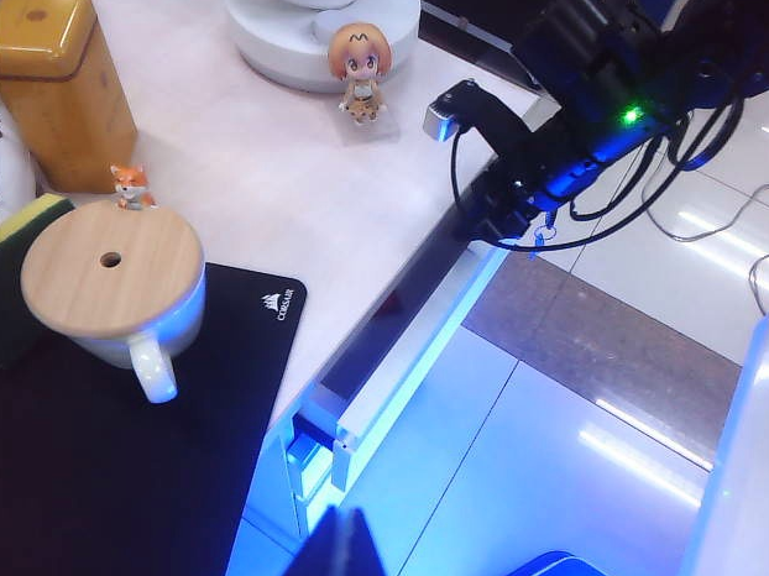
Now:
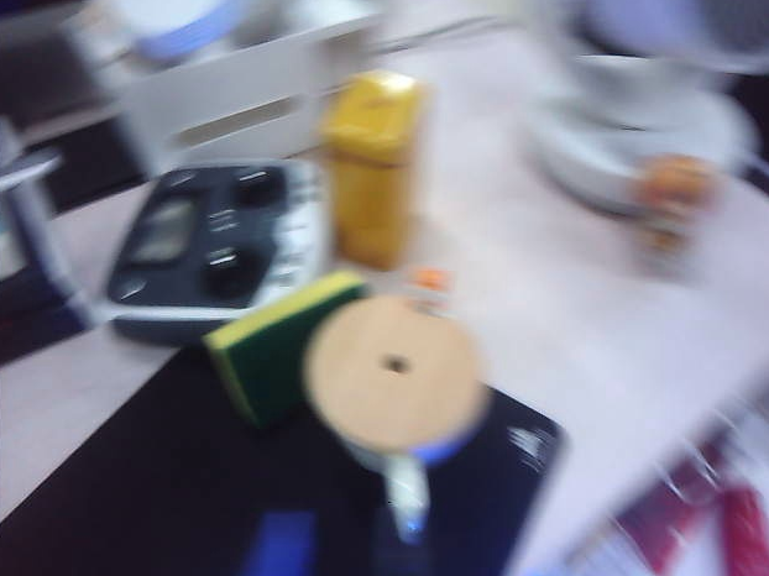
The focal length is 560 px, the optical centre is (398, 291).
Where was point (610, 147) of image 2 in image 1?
[300, 30]
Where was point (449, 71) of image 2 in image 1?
out of view
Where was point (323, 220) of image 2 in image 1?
[9, 156]
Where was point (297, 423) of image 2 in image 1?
[44, 352]
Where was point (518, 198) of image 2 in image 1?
[230, 96]
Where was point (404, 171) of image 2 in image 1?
[79, 82]
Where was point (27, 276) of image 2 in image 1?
out of view
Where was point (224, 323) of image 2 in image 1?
out of view
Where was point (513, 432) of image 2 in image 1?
[264, 298]
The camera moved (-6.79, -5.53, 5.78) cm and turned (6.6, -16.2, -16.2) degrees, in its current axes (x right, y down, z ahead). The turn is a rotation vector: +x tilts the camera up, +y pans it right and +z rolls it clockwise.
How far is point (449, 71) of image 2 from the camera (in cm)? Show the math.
In image 1: out of view, so can't triangulate
Depth ≈ 67.8 cm
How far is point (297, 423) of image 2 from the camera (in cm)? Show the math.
In image 1: (44, 352)
Lens distortion: small
Without the rotation = (44, 352) rotated by (-6.6, 16.2, 16.2) degrees = (222, 336)
Parallax in y = 336 − 423 = -87 px
Pixels from centre = 336 − 291 = 45 px
Depth = (focal length × move down − pixels from centre × move ahead) ÷ parallax = (560 × (-5.53) − 45 × 5.78) ÷ (-87) = (-3096.8 − 260.1) ÷ (-87) = -3356.9 ÷ (-87) = 38.6 cm
